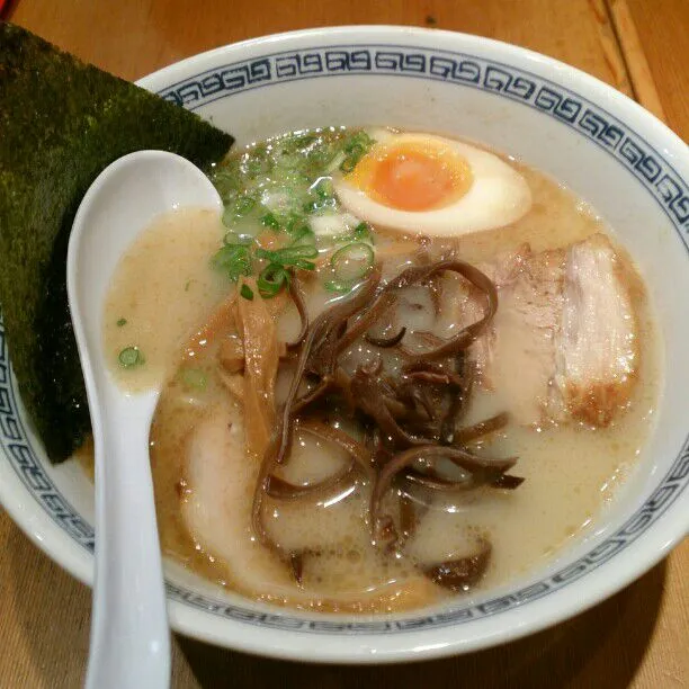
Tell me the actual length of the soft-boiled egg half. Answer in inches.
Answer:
2.5 in.
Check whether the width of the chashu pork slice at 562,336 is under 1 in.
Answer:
No.
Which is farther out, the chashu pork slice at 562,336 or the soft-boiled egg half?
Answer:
The soft-boiled egg half.
